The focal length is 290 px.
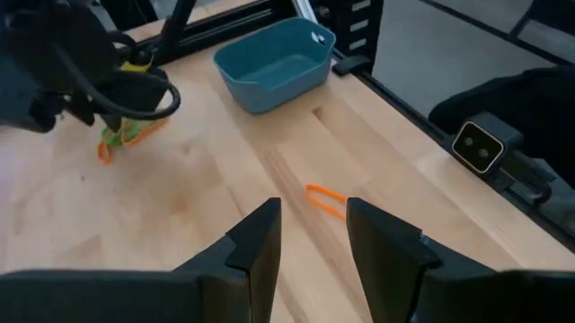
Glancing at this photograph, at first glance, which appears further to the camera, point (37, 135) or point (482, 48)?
point (482, 48)

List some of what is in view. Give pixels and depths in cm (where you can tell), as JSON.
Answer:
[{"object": "single orange band", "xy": [323, 199]}, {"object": "empty teal basket", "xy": [274, 61], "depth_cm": 45.2}]

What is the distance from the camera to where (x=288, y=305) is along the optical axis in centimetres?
24.2

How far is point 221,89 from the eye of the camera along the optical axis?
436 mm

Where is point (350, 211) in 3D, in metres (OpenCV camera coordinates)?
(0.022, 0.017, 0.105)

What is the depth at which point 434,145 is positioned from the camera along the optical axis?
0.329m

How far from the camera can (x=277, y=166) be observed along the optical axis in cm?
33.5

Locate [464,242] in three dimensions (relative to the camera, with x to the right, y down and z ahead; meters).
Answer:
(0.156, 0.070, 0.258)

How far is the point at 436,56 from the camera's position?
1.749m

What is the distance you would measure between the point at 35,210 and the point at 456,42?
7.093ft

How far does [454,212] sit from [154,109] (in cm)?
31.2

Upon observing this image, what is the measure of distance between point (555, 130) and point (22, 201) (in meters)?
0.855

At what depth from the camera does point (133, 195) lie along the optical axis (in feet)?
1.090

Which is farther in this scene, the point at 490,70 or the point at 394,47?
the point at 394,47

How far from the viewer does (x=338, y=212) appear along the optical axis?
0.954 ft

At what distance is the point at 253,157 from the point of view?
0.347 m

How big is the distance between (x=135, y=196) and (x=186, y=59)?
27.4 centimetres
